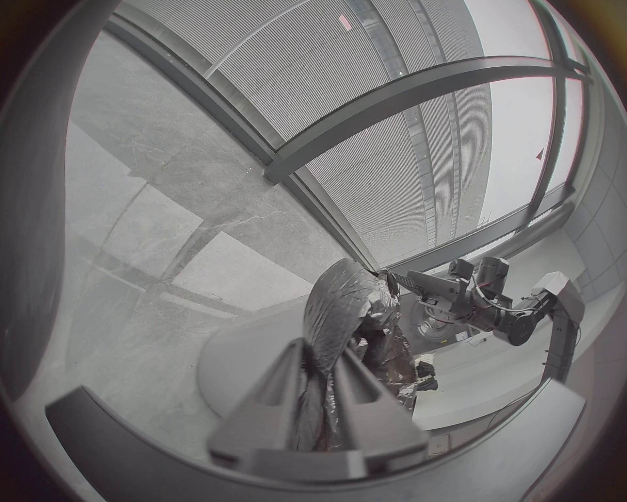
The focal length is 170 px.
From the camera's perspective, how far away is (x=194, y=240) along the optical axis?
0.287 meters

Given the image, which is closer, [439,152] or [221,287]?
[221,287]

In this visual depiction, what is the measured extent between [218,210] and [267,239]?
0.553 feet

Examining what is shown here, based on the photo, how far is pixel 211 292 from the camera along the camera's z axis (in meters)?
0.283

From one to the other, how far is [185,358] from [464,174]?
137.6 cm

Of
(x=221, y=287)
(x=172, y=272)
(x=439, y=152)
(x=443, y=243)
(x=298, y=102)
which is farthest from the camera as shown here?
(x=443, y=243)

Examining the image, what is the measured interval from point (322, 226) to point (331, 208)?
12.1 centimetres

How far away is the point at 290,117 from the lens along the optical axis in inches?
22.10

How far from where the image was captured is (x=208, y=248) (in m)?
0.310

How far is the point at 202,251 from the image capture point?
0.972 ft

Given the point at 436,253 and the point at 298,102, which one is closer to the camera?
the point at 298,102

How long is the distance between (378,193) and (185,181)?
888 mm

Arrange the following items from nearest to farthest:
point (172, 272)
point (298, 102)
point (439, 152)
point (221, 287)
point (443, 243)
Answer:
point (172, 272)
point (221, 287)
point (298, 102)
point (439, 152)
point (443, 243)

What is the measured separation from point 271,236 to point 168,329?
37.2 centimetres

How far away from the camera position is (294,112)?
1.790 ft

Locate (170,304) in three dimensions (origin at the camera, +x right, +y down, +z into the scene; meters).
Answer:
(-0.228, 0.083, 0.209)

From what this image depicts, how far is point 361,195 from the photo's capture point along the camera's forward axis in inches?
35.38

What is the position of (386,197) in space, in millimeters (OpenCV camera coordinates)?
(411, -312, 912)

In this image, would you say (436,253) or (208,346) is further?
(436,253)

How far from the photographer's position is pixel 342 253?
1.113 meters

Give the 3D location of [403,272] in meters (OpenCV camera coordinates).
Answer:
(0.855, 0.195, 1.518)

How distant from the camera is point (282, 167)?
59.2 cm

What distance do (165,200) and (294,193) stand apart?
59.1cm
